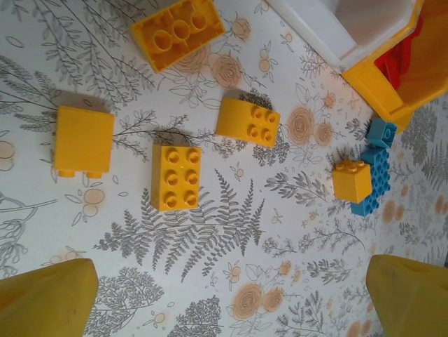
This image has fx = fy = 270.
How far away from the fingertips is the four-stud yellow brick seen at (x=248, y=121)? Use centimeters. 15.6cm.
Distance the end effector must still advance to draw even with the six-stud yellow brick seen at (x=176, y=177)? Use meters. 0.104m.
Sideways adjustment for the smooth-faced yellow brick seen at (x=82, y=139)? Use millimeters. Left 90mm.
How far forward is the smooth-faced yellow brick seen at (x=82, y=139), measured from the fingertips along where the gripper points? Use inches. 3.4in.
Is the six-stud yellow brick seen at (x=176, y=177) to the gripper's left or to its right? Left.
